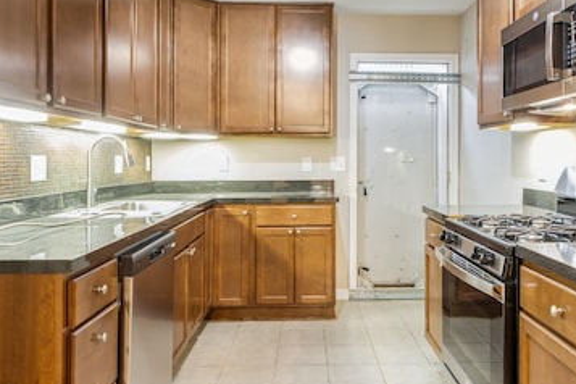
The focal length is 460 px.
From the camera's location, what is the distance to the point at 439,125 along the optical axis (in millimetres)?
3864

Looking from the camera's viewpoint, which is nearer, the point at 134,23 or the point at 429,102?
the point at 134,23

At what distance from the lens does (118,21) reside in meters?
2.38

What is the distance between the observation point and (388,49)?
3749 mm

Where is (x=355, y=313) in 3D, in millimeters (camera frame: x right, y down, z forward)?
(539, 933, 3597)

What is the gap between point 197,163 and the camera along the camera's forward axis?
3849mm

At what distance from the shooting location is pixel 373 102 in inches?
154

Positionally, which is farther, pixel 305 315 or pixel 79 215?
pixel 305 315

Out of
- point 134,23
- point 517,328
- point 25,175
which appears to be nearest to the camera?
point 517,328

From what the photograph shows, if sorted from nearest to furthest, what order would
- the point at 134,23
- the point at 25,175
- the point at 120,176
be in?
the point at 25,175 → the point at 134,23 → the point at 120,176

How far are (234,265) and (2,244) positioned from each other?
1.91 meters

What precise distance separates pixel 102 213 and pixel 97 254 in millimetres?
962

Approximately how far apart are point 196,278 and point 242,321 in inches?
26.0

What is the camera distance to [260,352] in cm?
293

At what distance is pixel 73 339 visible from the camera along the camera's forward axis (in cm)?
143

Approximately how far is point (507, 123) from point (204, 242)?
207cm

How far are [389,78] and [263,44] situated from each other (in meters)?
1.08

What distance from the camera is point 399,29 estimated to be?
12.3ft

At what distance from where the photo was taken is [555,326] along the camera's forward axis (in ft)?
4.20

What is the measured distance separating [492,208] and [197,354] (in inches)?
77.1

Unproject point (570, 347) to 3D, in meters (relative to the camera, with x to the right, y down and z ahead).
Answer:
(0.76, 0.42, 1.21)

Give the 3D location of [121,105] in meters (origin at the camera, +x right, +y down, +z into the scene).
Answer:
(-0.86, -0.46, 2.45)
